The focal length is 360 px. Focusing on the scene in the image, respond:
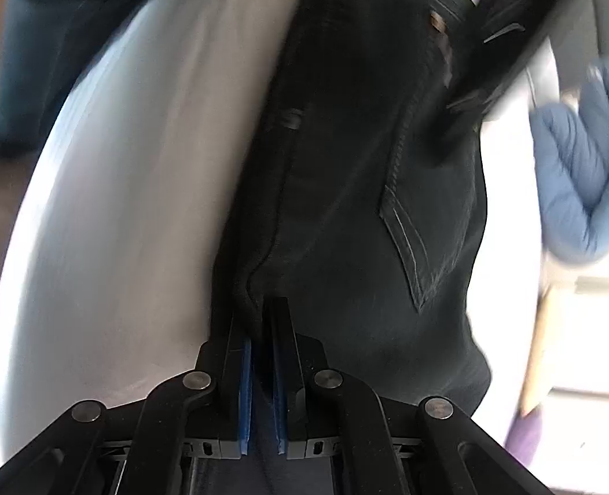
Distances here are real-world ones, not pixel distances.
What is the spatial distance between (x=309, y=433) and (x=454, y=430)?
3.0cm

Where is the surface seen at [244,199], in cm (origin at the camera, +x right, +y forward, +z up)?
(-1.9, 11.2, 1.5)

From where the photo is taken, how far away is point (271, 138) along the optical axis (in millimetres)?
114

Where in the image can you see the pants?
(360, 146)

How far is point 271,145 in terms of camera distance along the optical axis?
4.47 inches

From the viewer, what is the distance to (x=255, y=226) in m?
0.112

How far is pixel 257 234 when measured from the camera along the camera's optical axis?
11.2 cm

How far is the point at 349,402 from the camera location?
70 mm

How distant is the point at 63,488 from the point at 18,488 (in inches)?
0.42

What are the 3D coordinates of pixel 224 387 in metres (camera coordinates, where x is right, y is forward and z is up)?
(-0.017, 0.077, -0.032)

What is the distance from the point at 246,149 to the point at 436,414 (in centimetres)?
9.3

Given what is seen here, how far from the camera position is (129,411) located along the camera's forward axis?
6.3 cm

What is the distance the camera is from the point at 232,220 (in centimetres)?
11.2

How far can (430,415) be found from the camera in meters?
0.067

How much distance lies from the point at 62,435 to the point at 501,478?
0.275 feet
